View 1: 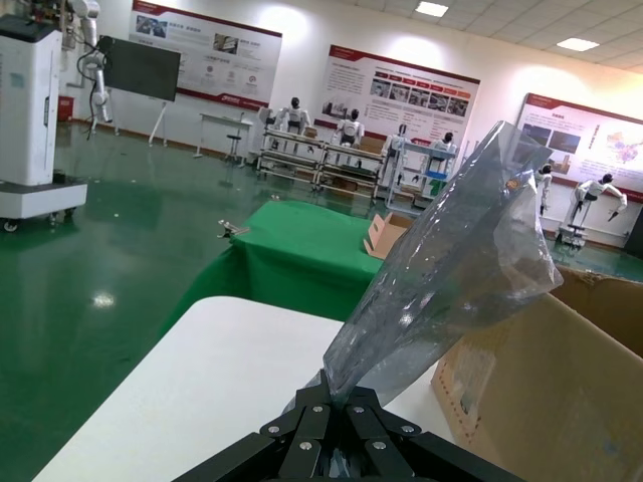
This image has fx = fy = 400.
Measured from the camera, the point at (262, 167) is 8.0 m away.
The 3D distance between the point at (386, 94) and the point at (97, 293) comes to 7.8 m.
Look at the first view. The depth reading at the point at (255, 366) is 0.4 m.
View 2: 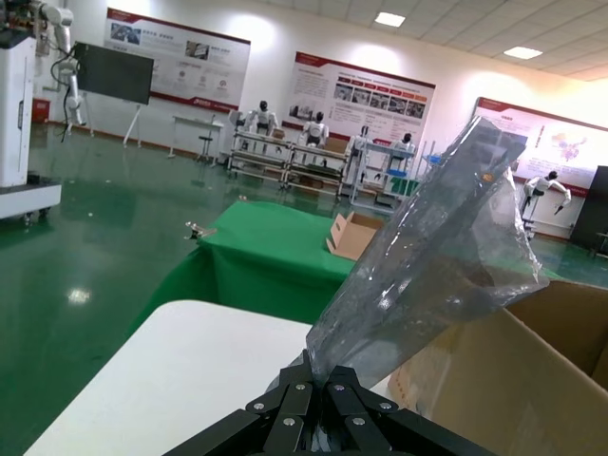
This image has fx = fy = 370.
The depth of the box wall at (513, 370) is 0.2 m.
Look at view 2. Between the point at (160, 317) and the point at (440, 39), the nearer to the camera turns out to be the point at (160, 317).
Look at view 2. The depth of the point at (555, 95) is 8.4 m.
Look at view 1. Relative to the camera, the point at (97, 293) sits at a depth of 1.9 m.
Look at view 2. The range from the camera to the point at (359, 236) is 1.1 m.
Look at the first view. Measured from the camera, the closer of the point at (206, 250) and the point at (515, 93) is the point at (206, 250).
